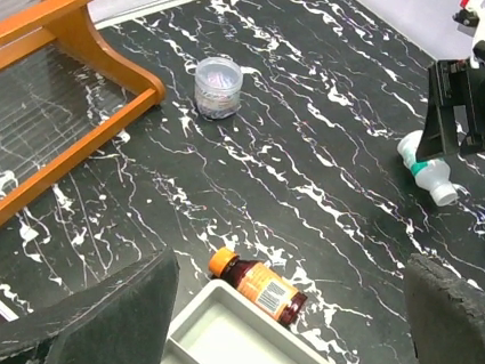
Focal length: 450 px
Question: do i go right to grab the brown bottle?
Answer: no

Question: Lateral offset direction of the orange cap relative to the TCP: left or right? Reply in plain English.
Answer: Easy: left.

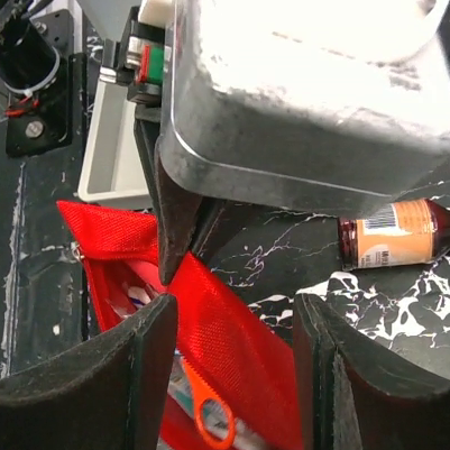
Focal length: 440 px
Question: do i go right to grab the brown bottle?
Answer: yes

